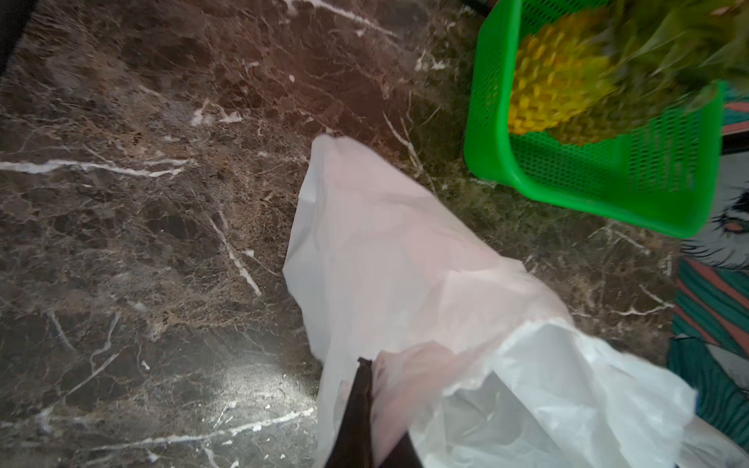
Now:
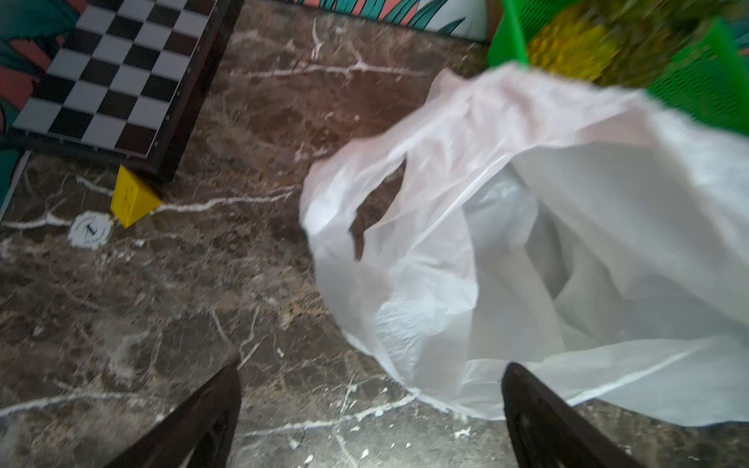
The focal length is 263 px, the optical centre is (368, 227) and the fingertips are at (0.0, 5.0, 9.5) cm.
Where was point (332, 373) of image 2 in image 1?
[209, 389]
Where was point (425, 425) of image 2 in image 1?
[304, 439]
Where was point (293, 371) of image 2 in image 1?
[160, 386]
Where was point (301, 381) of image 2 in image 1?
[169, 396]
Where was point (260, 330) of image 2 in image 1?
[121, 339]
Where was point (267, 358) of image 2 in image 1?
[127, 370]
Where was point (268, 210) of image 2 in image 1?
[144, 188]
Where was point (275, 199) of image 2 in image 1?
[156, 174]
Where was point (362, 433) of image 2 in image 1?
[234, 446]
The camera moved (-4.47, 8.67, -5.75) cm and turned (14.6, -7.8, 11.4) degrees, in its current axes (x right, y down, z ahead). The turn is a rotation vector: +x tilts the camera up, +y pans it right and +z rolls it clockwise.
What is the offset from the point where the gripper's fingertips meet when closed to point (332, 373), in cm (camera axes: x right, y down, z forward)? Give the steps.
In image 1: (209, 389)
Lens distortion: small
Without the rotation = (209, 389) rotated by (-14.6, 7.8, -11.4) degrees = (271, 516)
Disparity in y = 516 − 373 = 143 px
Pixels from centre = 516 − 227 = 289 px
Depth = (focal length × move down − pixels from centre × move ahead) / disparity = (263 × 8.67 − 289 × (-5.75)) / 143 = (2280.21 − (-1661.75)) / 143 = 3941.96 / 143 = 27.6 cm
Right of the camera ≈ -3.7 cm
Down from the camera ≈ 14.5 cm
From the fingertips = (right, down, depth) − fingertips = (-3.7, 14.5, 27.6) − (0.0, 5.0, 9.5) = (-3.7, 9.5, 18.1) cm
If I closed now, would that point be between the fingertips? no
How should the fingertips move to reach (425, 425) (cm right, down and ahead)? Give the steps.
In image 1: (304, 439)
Lens distortion: small
Without the rotation = (304, 439) rotated by (-14.6, 7.8, -11.4) degrees = (390, 585)
Disparity in y = 585 − 425 = 160 px
Pixels from centre = 585 − 227 = 358 px
Depth = (focal length × move down − pixels from centre × move ahead) / disparity = (263 × 8.67 − 358 × (-5.75)) / 160 = (2280.21 − (-2058.5)) / 160 = 4338.71 / 160 = 27.1 cm
Right of the camera ≈ 6.0 cm
Down from the camera ≈ 19.2 cm
From the fingertips = (right, down, depth) − fingertips = (6.0, 19.2, 27.1) − (0.0, 5.0, 9.5) = (6.0, 14.2, 17.6) cm
If I closed now, would that point be between the fingertips? no
